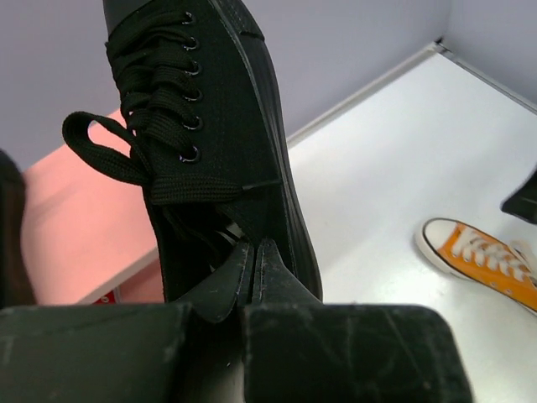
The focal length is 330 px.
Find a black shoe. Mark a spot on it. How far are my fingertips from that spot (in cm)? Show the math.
Where the fingertips would meet: pixel (258, 242), depth ≈ 14.9 cm
Black shoe: pixel (193, 69), depth ≈ 15.5 cm
Ahead = object depth - fingertip depth = 15.5 - 14.9 = 0.6 cm
Right of the fingertips ≈ -3.1 cm
Down from the fingertips ≈ -8.1 cm
Straight-line distance = sqrt(ahead^2 + right^2 + down^2) = sqrt(0.6^2 + (-3.1)^2 + (-8.1)^2) = 8.7 cm
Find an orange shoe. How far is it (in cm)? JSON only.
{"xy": [465, 252], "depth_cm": 49.4}
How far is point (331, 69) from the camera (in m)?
0.660
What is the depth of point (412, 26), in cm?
69.2
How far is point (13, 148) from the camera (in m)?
0.442
